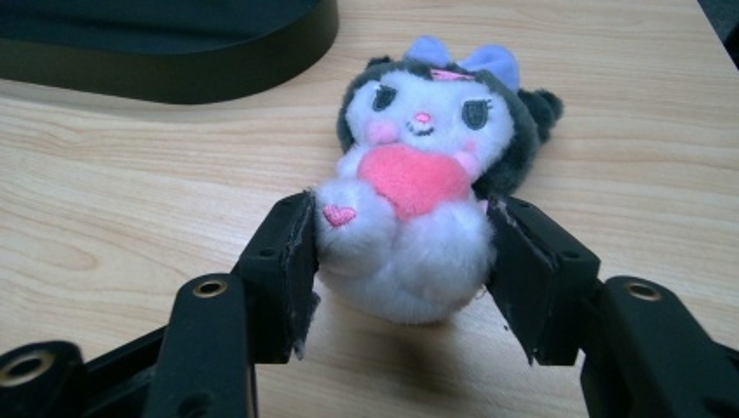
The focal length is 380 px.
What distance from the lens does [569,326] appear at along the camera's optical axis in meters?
0.07

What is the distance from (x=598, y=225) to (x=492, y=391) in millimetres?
81

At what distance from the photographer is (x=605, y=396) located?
64mm

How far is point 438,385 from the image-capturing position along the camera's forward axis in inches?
4.62

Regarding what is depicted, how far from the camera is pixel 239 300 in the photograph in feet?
0.21

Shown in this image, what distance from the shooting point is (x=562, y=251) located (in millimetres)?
70

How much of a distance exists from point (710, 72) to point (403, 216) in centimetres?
22.8

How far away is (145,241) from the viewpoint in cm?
15.3

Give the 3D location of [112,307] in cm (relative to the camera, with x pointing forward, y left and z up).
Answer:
(13.6, 9.3, -3.6)

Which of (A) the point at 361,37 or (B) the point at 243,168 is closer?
(B) the point at 243,168

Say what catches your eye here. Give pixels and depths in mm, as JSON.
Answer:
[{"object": "pink heart", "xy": [419, 190], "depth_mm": 91}]

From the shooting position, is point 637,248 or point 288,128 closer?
point 637,248

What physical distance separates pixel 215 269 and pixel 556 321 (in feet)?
0.39

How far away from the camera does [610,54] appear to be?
221 mm

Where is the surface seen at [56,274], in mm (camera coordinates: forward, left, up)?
(145, 120, -25)

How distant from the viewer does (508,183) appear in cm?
12.7

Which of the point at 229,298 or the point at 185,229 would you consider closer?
the point at 229,298

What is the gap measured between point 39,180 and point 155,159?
53mm
